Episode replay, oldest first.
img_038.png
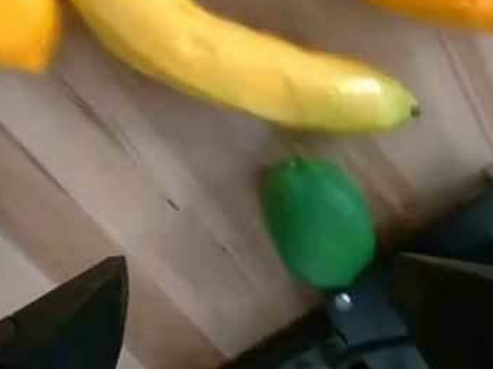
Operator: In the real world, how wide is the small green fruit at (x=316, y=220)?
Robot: 0.045 m
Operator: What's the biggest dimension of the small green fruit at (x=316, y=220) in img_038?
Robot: 0.069 m
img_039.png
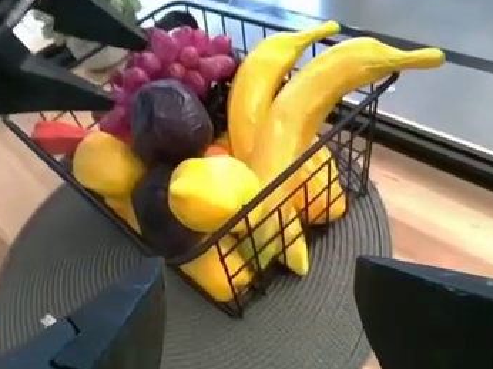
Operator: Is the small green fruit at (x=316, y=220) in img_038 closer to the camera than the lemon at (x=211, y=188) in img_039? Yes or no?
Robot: yes
